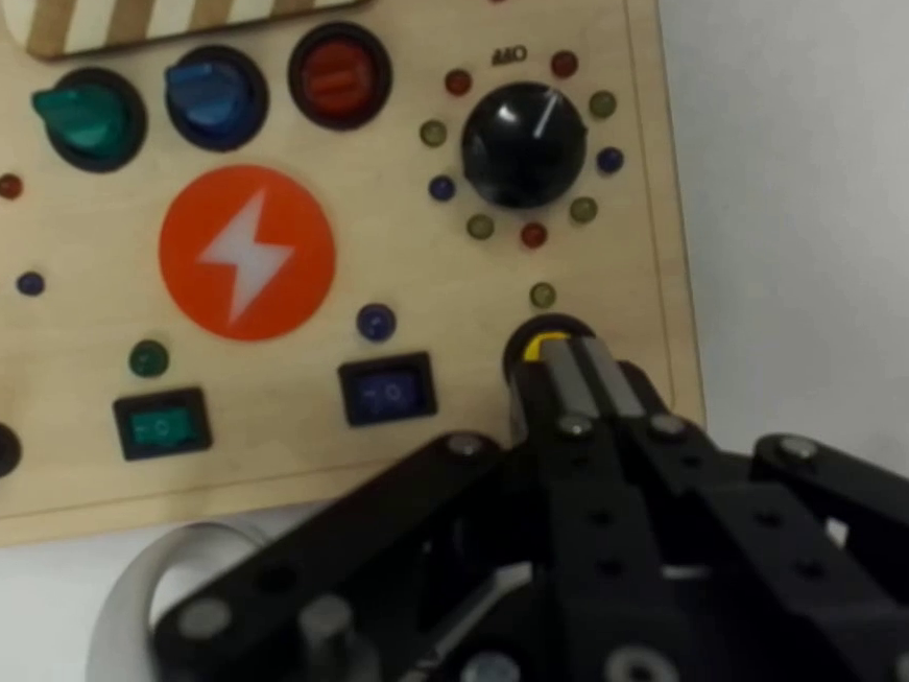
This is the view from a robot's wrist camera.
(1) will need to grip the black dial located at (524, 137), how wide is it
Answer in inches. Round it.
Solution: About 1 in
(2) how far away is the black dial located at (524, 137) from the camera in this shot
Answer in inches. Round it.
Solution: About 6 in
